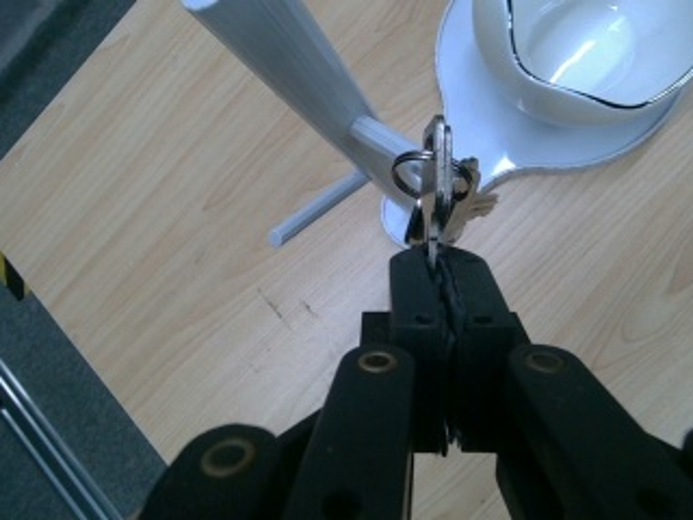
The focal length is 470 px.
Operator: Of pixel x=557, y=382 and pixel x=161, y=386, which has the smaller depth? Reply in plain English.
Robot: The nearer to the camera, of pixel x=557, y=382 and pixel x=161, y=386, is pixel x=557, y=382.
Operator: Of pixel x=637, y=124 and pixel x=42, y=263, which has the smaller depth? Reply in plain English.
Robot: The nearer to the camera, of pixel x=637, y=124 and pixel x=42, y=263, is pixel x=637, y=124.
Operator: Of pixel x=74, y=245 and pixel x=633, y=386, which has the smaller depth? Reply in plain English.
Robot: The nearer to the camera, of pixel x=74, y=245 and pixel x=633, y=386, is pixel x=633, y=386.
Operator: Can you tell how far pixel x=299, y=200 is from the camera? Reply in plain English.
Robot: The camera's distance to pixel x=299, y=200 comes out to 36.2 cm.
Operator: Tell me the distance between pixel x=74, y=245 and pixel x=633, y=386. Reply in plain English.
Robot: The estimated distance from pixel x=633, y=386 to pixel x=74, y=245 is 44.4 cm.
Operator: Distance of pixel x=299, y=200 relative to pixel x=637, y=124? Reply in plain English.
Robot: The segment joining pixel x=637, y=124 and pixel x=299, y=200 has a length of 23.9 cm.
